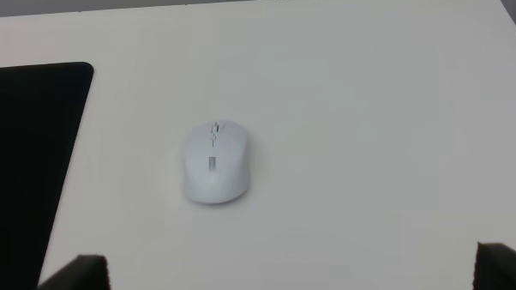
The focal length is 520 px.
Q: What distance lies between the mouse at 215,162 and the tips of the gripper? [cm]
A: I estimate 35.0 cm.
